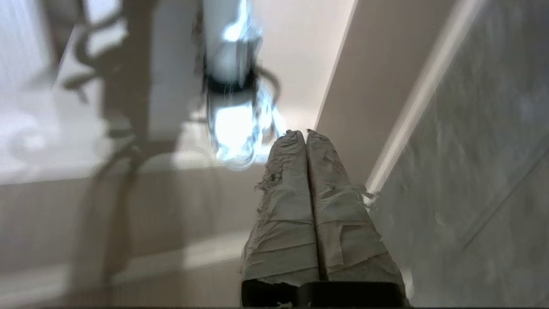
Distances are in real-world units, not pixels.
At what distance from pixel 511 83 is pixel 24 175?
45.1 cm

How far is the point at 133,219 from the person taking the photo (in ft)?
0.937

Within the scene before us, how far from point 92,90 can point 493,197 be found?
1.258 ft

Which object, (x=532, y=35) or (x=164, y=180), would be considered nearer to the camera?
(x=532, y=35)

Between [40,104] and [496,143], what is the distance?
0.407 metres

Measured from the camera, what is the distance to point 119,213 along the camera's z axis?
0.942 feet

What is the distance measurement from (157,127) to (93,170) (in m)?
0.078

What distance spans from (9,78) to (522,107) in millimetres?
419

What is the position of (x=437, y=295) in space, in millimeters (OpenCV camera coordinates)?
(200, 172, 353)

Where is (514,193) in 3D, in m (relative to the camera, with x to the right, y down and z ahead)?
(0.220, 0.036, 0.265)

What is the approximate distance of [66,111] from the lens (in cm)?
25.8

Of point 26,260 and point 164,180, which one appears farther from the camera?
point 164,180

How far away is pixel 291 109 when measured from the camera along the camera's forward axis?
1.156 feet

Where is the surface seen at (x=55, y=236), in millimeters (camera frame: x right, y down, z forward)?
(-193, 72, 260)

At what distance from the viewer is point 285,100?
1.121 feet

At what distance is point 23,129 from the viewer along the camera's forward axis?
9.98 inches

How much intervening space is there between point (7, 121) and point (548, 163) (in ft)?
1.472

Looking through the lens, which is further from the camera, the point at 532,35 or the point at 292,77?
the point at 292,77

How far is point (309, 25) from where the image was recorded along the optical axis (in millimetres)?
295

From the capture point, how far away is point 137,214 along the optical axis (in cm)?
29.0

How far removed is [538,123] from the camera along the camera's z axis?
242 mm
